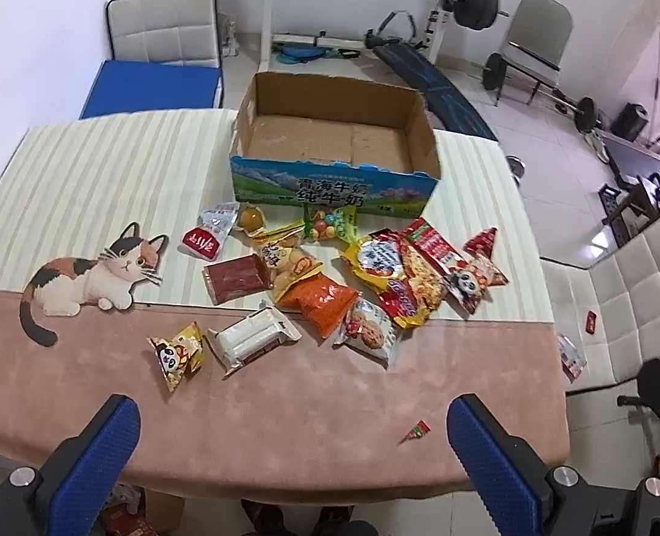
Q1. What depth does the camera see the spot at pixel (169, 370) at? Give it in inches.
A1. 15.5

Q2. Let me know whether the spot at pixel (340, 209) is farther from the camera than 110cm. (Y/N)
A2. N

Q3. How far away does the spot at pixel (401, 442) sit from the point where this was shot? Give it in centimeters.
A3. 40.5

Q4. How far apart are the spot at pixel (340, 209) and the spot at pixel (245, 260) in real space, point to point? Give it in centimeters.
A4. 16.0

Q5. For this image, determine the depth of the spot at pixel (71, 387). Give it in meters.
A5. 0.367

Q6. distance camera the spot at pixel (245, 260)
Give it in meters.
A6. 0.488

